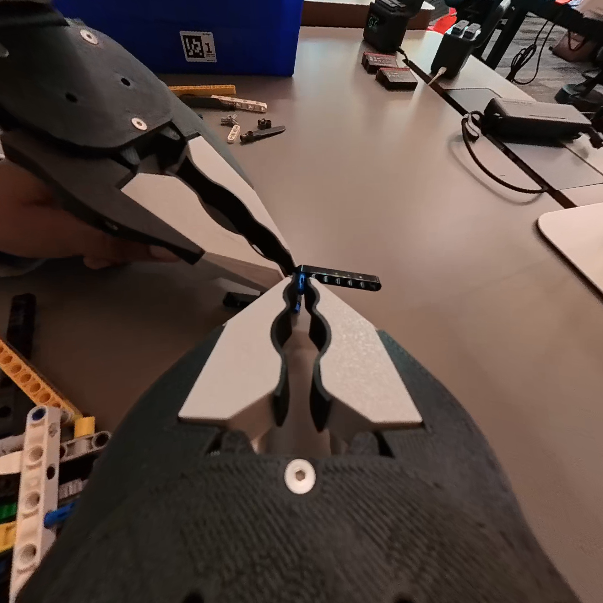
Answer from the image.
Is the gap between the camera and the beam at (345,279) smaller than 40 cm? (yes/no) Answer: yes
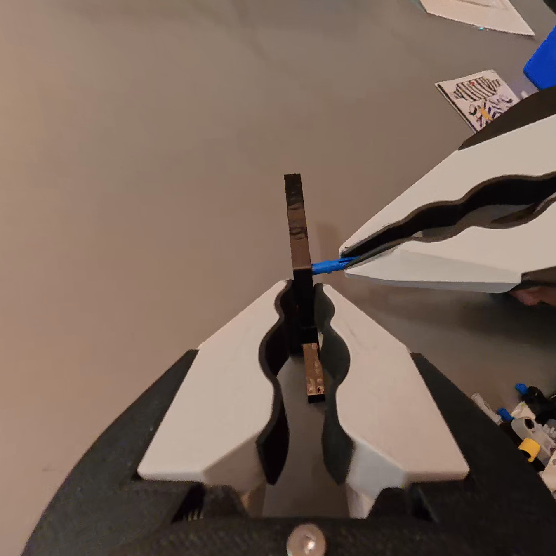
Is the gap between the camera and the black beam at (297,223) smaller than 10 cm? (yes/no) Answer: no
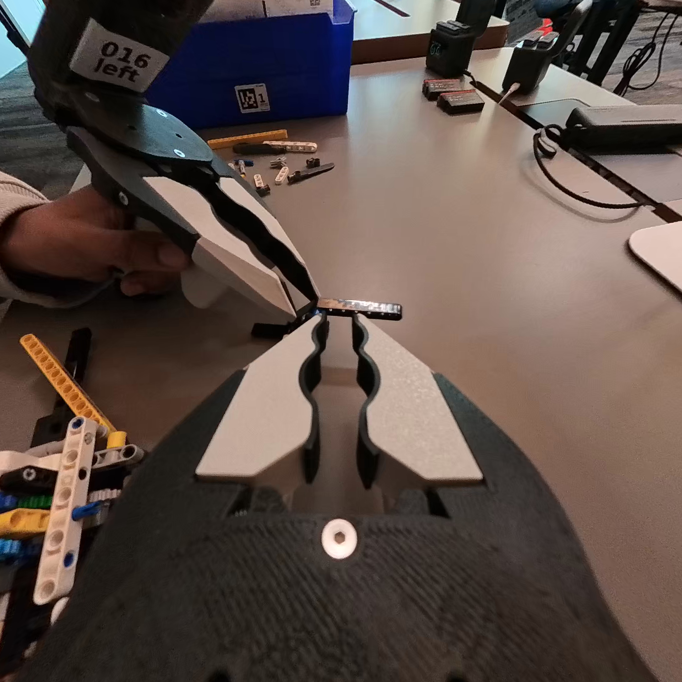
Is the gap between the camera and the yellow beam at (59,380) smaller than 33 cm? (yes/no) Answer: yes
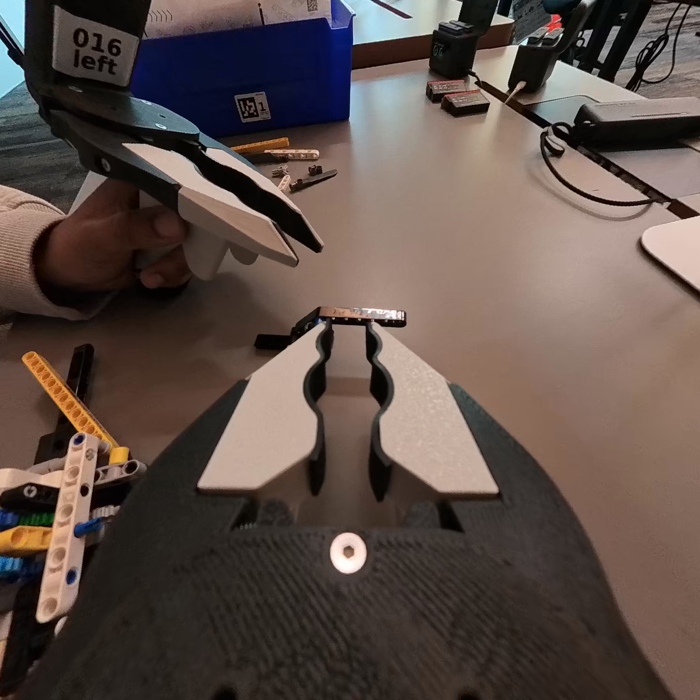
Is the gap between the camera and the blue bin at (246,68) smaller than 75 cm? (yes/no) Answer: yes
